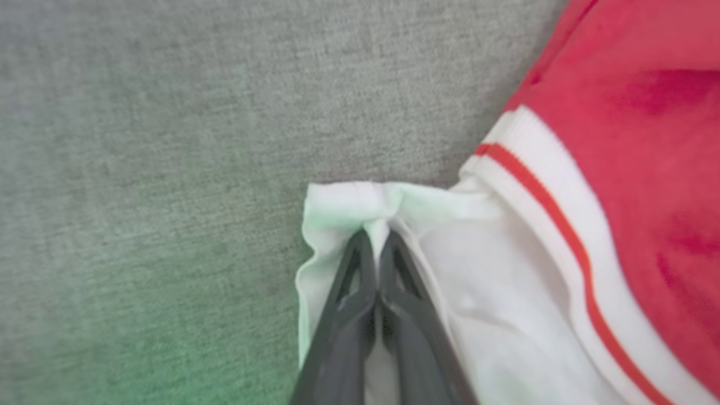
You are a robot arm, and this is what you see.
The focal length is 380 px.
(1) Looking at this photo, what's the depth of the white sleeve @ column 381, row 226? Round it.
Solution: 9 centimeters.
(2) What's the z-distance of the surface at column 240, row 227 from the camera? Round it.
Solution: The camera is 10 centimeters from the surface at column 240, row 227.
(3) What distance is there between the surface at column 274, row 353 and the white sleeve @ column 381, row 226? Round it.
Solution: I'd say 4 centimeters.
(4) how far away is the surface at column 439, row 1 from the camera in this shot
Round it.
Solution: The surface at column 439, row 1 sits about 10 centimeters away.
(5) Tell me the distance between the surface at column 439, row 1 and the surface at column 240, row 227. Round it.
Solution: About 8 centimeters apart.
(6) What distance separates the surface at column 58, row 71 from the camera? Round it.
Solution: 9 centimeters.
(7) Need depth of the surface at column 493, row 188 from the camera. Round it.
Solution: Close to 10 centimeters.
